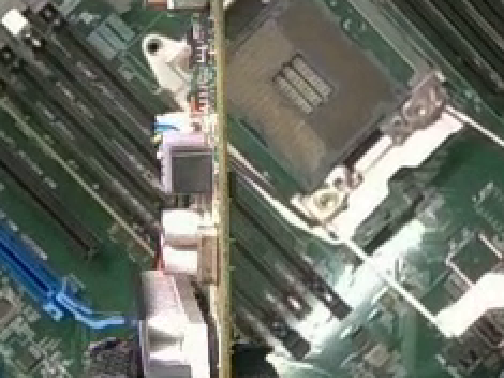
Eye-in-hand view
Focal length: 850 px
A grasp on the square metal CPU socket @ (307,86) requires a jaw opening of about 5.8 centimeters.
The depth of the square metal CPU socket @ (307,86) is 30.3 centimeters.
